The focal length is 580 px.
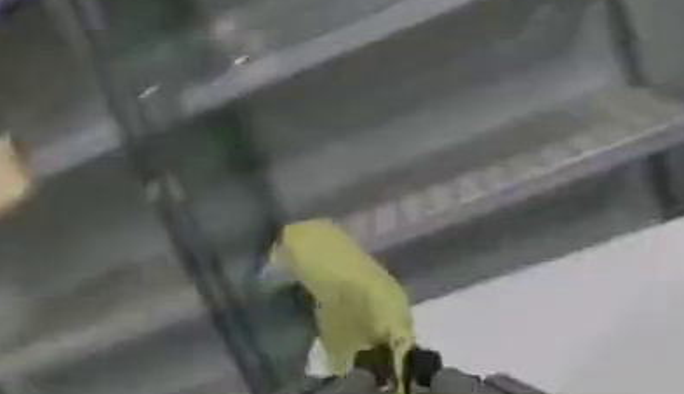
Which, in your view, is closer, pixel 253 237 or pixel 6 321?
pixel 253 237

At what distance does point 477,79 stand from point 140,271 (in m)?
0.936

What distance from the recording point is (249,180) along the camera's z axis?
54.80 inches

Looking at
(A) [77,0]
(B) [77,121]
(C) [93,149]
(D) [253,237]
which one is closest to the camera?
(A) [77,0]

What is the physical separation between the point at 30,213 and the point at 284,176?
662 millimetres

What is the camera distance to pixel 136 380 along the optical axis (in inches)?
62.50

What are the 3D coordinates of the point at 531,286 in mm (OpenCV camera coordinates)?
(199, 94, 593)

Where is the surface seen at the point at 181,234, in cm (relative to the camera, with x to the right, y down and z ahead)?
(-27.4, 6.5, 99.6)

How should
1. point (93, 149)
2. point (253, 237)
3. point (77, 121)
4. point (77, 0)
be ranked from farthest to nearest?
1. point (77, 121)
2. point (253, 237)
3. point (93, 149)
4. point (77, 0)

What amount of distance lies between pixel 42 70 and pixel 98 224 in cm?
39.2

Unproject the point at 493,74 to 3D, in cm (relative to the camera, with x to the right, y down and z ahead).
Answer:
(35.9, -28.9, 135.5)

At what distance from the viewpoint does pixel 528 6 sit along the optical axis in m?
1.309

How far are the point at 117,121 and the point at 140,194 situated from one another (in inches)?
21.52

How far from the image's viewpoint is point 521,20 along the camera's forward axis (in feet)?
4.327

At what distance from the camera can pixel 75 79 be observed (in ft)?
4.633

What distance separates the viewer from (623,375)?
42.7 cm

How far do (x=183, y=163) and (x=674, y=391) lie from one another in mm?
846

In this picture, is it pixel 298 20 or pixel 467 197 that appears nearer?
pixel 467 197

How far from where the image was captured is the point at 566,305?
53.9 centimetres

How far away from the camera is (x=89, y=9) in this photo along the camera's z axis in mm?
897

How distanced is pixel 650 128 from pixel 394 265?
673 millimetres

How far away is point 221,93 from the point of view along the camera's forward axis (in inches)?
41.09
